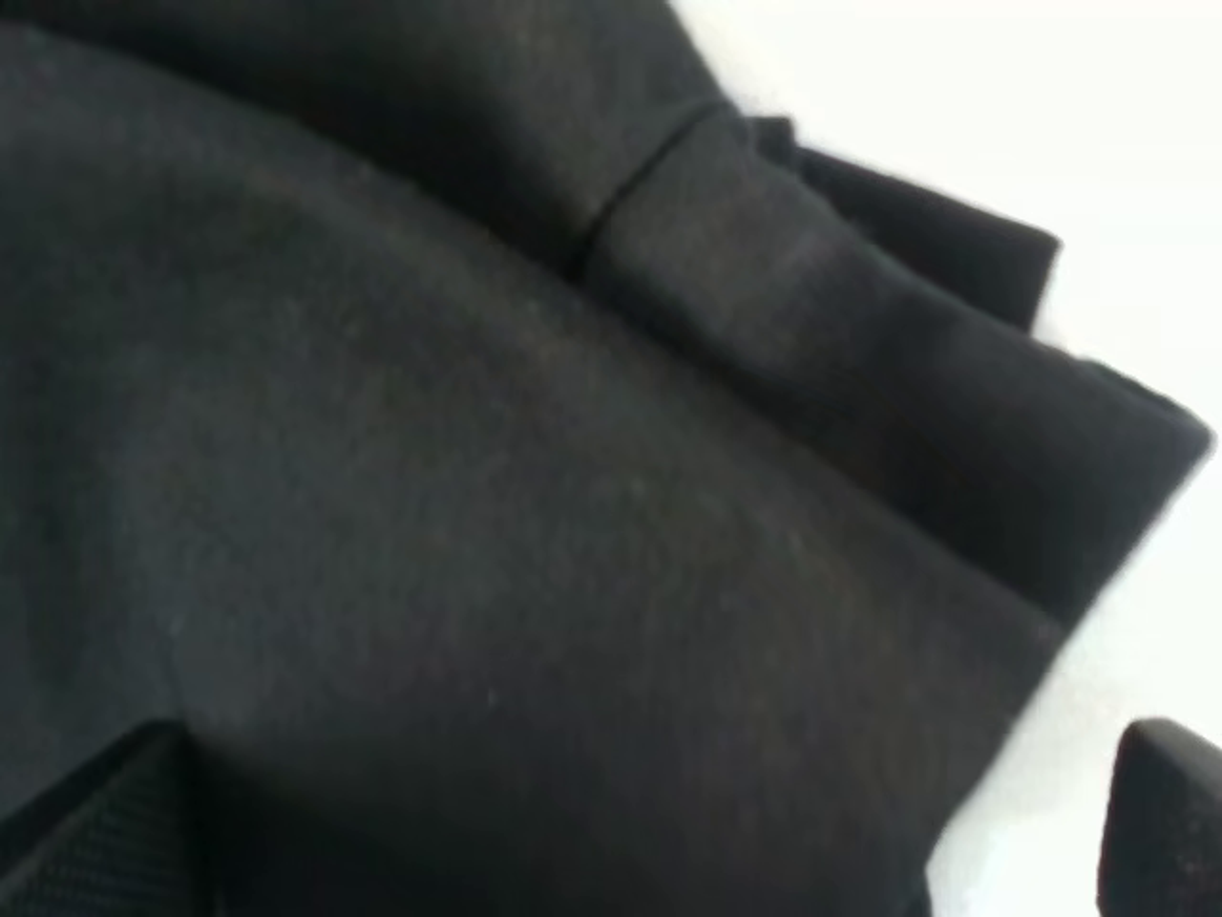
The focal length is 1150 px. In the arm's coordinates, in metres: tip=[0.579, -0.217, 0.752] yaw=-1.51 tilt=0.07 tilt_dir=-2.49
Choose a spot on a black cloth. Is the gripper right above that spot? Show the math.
Black cloth: at (579, 516)
Going straight down, the gripper lands at: (651, 761)
Error right in the picture: about -0.007 m
Error up in the picture: about 0.026 m
Picture right, in the arm's axes = (cos(yaw), sin(yaw)) = (cos(-1.51), sin(-1.51)) = (0.061, -0.998)
Picture up, in the arm's axes = (-sin(yaw), cos(yaw)) = (0.998, 0.061)
Move = error right * picture right + error up * picture up = -0.007 * (0.061, -0.998) + 0.026 * (0.998, 0.061) = (0.026, 0.009) m
Goal = tip + move = (0.579, -0.217) + (0.026, 0.009) = (0.605, -0.208) m
Length of the move = sqrt(0.026^2 + 0.009^2) = 0.028 m
Lined up (within 0.02 m)? 0.028 >= 0.02, so no
